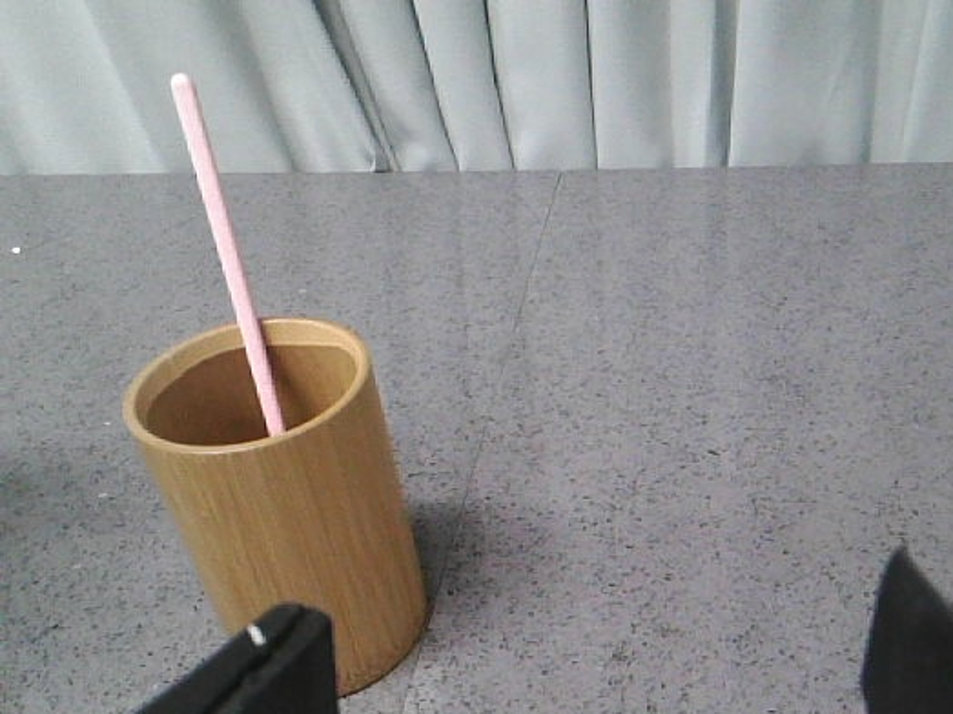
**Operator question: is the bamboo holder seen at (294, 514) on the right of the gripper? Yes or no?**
No.

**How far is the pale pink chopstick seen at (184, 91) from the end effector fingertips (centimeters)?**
About 28.1 centimeters.

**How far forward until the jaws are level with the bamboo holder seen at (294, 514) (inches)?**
Roughly 6.8 inches ahead of the tips.

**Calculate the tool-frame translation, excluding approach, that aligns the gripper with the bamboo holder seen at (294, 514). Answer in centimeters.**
It's 9.9 centimeters to the left and 6.6 centimeters down in the gripper's frame.

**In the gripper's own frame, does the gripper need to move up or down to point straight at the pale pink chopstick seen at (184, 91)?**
Go up.

